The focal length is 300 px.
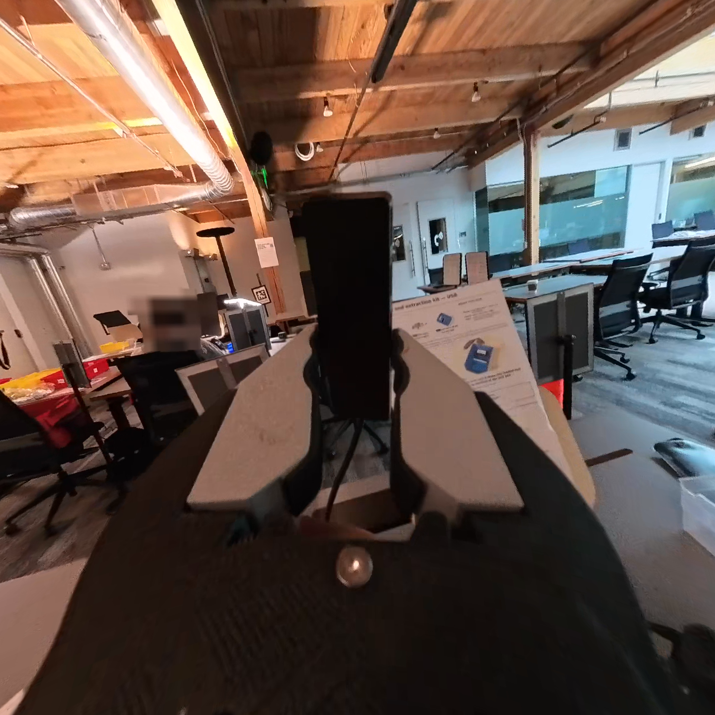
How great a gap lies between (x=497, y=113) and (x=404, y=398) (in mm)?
6723

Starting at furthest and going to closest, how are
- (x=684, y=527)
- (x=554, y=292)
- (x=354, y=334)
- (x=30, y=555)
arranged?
(x=30, y=555) > (x=554, y=292) > (x=684, y=527) > (x=354, y=334)

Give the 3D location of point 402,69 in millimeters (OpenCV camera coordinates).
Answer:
(519, -3353, 3496)

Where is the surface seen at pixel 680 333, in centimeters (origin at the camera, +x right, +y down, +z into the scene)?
(353.1, -26.7, 327.9)

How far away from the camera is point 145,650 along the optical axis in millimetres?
41

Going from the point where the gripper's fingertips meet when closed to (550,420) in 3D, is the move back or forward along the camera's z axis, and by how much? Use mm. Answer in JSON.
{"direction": "forward", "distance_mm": 407}

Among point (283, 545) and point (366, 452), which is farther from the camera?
point (366, 452)

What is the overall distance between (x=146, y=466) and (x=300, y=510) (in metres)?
2.986

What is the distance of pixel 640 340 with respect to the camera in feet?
10.690

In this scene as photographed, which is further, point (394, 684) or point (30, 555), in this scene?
point (30, 555)

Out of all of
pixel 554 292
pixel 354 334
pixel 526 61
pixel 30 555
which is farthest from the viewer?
pixel 526 61

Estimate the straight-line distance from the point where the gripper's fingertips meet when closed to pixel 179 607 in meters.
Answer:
0.122

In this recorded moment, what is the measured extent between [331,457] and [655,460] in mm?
1787

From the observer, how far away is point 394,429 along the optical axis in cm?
8.0

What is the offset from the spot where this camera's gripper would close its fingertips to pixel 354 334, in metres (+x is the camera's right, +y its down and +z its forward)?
(-0.001, 0.005, -0.025)

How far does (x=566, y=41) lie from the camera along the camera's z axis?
377.3 centimetres

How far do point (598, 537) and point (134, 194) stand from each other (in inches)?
237.93

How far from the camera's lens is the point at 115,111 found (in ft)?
10.027

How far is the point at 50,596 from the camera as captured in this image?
0.623m

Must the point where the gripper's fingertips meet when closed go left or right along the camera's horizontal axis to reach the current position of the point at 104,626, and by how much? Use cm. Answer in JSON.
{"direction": "left", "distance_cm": 3.9}

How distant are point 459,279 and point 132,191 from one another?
4862 millimetres

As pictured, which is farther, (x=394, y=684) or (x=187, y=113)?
(x=187, y=113)

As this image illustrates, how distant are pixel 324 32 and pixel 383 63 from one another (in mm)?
690

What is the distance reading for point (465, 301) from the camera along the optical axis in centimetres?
59.0

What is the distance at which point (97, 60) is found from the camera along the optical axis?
2748 millimetres

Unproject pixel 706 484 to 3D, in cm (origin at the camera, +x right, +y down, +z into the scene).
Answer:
(59.9, 21.8, 51.5)

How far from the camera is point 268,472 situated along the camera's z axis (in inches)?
2.71
